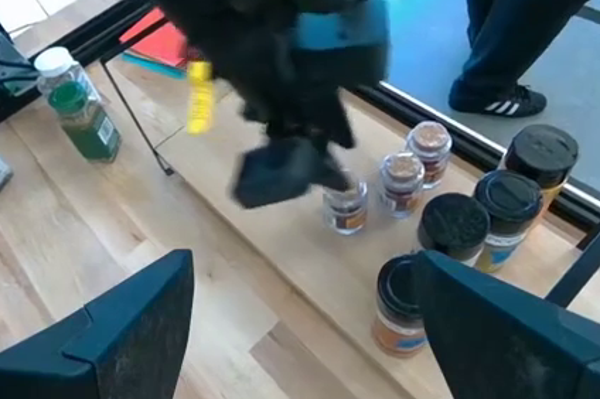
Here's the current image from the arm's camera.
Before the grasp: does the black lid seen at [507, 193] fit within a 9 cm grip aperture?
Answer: yes
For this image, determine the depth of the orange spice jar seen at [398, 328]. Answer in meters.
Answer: That's 0.315 m.
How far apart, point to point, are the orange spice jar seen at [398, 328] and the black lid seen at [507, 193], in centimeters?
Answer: Approximately 12.3 cm.
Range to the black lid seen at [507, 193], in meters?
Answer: Close to 0.323 m.
